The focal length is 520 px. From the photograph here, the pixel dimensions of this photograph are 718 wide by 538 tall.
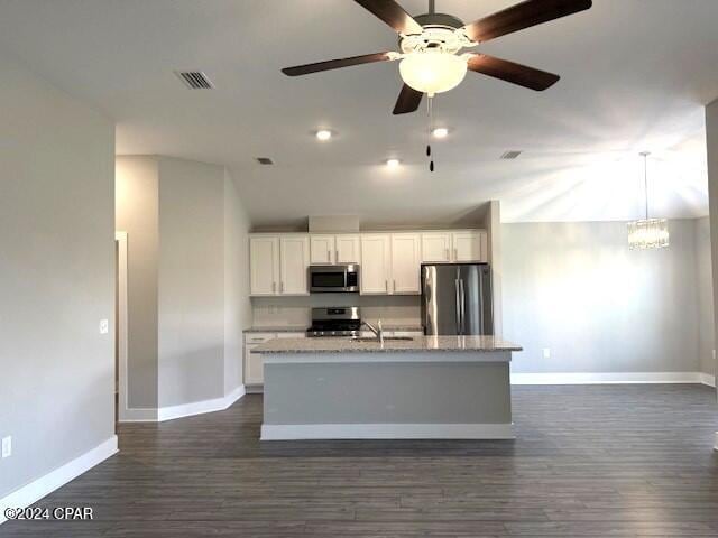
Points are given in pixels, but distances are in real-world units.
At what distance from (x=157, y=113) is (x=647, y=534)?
4363mm

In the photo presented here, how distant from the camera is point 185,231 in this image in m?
5.53

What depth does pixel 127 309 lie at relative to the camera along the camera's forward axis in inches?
208

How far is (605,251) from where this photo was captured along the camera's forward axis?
23.7ft

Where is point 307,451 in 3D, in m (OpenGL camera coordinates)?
(-0.42, -1.50, -4.27)

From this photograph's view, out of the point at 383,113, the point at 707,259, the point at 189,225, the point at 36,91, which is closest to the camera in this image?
the point at 36,91

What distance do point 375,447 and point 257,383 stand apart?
273cm

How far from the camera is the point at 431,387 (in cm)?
466

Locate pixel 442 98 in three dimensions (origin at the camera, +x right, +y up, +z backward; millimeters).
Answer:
(631, 1292, -3912)

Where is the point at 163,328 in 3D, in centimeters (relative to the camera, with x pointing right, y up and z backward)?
(-200, -61, -529)

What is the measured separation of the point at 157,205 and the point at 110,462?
2521mm

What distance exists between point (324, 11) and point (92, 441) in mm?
3513

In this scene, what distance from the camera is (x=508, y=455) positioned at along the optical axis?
161 inches

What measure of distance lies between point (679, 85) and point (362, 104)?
2272 millimetres

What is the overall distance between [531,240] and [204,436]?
500 centimetres

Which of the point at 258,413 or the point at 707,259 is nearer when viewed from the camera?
the point at 258,413

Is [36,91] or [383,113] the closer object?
[36,91]

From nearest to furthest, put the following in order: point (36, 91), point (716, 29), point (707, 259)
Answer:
point (716, 29) → point (36, 91) → point (707, 259)

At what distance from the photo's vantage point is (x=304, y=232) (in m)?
7.30

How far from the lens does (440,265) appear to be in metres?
6.70

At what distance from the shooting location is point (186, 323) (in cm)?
548

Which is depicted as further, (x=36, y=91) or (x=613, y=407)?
(x=613, y=407)

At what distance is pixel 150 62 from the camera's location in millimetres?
3236
